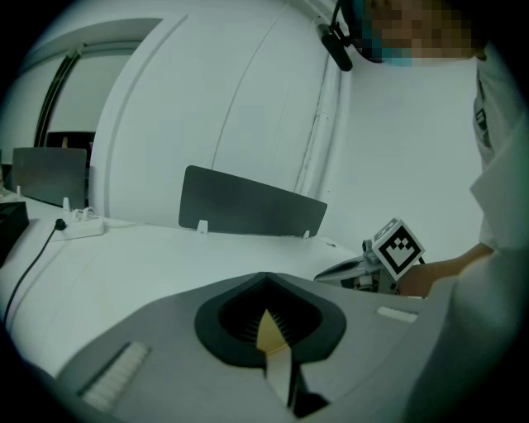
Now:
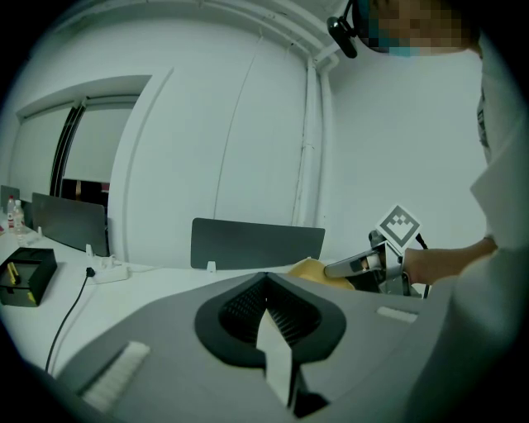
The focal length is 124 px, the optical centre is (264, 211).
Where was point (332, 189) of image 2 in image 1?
[339, 166]
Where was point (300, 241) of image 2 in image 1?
[301, 212]
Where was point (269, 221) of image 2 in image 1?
[271, 186]
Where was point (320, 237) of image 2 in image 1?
[321, 211]
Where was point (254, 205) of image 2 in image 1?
[257, 165]
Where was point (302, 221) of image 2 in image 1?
[307, 190]
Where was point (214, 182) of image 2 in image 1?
[215, 132]
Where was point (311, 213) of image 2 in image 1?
[315, 185]
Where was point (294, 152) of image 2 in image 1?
[306, 118]
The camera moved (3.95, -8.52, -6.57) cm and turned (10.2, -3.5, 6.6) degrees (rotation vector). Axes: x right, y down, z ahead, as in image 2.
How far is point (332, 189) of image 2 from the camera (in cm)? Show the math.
In image 1: (339, 166)
Lens distortion: too large to triangulate
Depth by eye ≈ 91.6 cm
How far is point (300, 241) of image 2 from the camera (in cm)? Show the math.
In image 1: (301, 212)
Lens distortion: small
Corrected for the turn = (301, 212) rotated by (-10.2, 3.5, -6.6) degrees = (311, 230)
Parallax in x = 311 - 300 = 11 px
Pixels from centre = 311 - 264 = 47 px
Depth = (focal length × move right - pixels from centre × move ahead) / parallax = (124 × 3.95 - 47 × (-6.57)) / 11 = (489.8 - (-308.79)) / 11 = 798.59 / 11 = 72.6 cm
